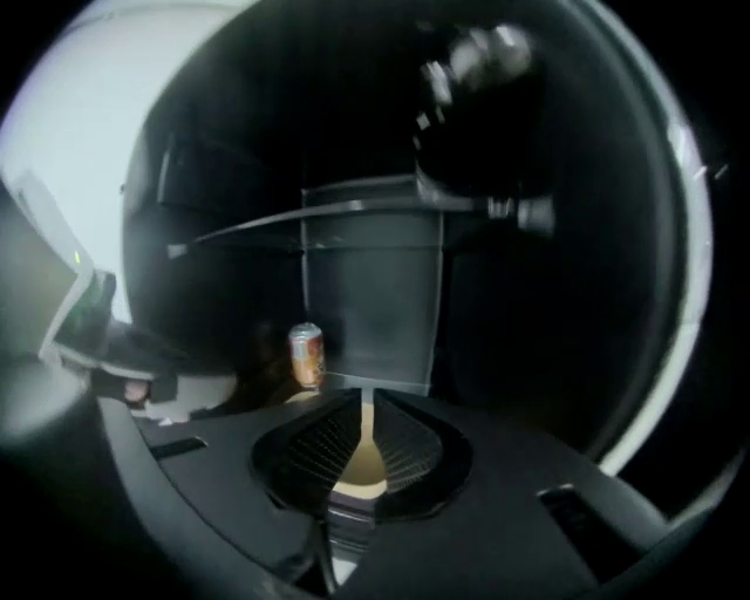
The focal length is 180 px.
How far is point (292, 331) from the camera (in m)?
0.30
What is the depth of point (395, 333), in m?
0.35
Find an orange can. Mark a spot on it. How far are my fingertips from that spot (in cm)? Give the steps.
Where the fingertips would meet: at (361, 383), depth ~ 10.7 cm
Orange can: at (305, 353), depth ~ 29.4 cm
Ahead = object depth - fingertip depth = 29.4 - 10.7 = 18.7 cm
Right of the fingertips ~ -11.1 cm
Down from the fingertips ~ 4.0 cm
Total distance = sqrt(ahead**2 + right**2 + down**2) = sqrt(18.7**2 + (-11.1)**2 + 4.0**2) = 22.1 cm
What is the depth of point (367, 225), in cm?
31.9
